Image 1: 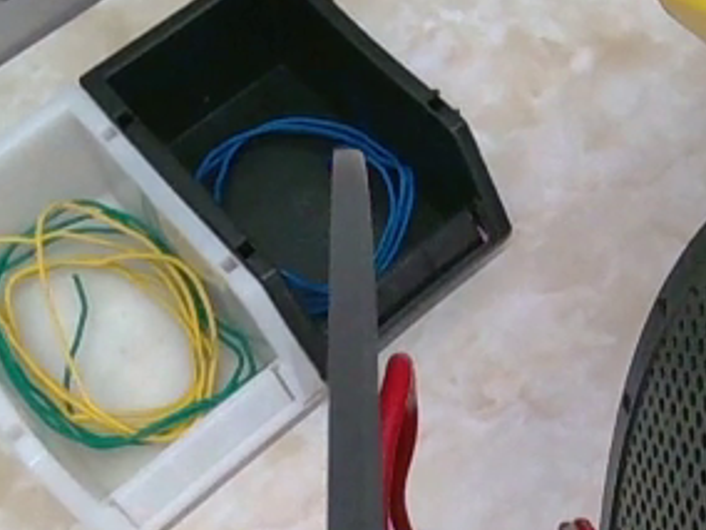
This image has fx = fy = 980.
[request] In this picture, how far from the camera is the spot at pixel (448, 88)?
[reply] Approximately 0.555 m
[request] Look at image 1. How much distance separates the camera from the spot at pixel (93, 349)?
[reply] Approximately 0.489 m
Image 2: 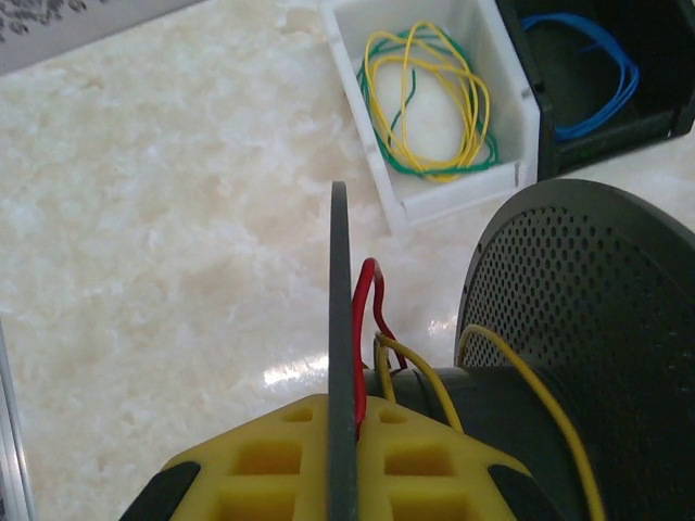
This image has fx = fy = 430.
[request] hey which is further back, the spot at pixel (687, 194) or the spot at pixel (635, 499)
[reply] The spot at pixel (687, 194)
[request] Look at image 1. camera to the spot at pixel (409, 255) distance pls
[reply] Approximately 0.464 m
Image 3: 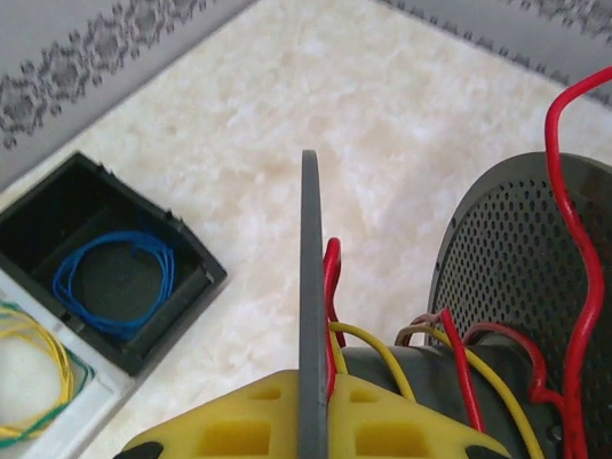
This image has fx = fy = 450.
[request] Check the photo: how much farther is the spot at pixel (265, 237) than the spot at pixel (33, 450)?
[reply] Approximately 0.141 m
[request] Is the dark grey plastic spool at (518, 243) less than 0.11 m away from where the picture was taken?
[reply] No
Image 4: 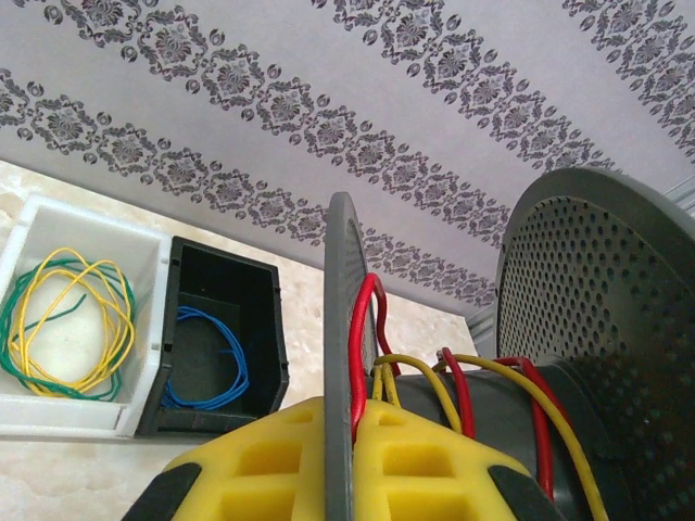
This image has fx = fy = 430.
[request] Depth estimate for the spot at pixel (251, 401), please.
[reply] Approximately 0.432 m
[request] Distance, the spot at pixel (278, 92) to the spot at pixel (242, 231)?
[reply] Approximately 0.207 m
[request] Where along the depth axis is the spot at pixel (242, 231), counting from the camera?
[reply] Approximately 0.580 m
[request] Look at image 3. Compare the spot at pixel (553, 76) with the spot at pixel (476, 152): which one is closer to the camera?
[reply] The spot at pixel (476, 152)
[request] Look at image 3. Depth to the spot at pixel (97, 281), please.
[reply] Approximately 0.441 m
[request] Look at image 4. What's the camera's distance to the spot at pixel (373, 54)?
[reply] Approximately 0.421 m
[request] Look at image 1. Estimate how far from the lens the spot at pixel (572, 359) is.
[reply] Approximately 0.486 m
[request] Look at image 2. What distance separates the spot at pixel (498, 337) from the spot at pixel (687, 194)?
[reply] Approximately 0.315 m
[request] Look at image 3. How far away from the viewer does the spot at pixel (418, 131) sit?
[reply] Approximately 0.547 m
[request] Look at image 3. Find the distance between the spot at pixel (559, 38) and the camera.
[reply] Approximately 0.605 m
